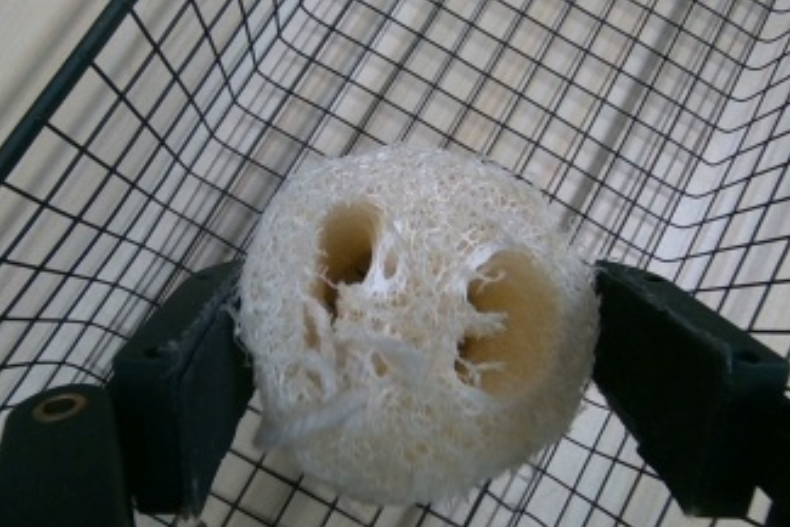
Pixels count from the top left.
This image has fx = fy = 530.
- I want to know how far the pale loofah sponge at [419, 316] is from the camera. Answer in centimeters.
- The depth is 7.4 centimeters.
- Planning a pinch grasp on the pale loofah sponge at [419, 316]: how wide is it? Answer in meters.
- Around 0.052 meters across.
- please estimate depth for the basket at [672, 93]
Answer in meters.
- Close to 0.184 meters.
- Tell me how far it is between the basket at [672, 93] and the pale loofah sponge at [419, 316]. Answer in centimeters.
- Close to 16.2 centimeters.
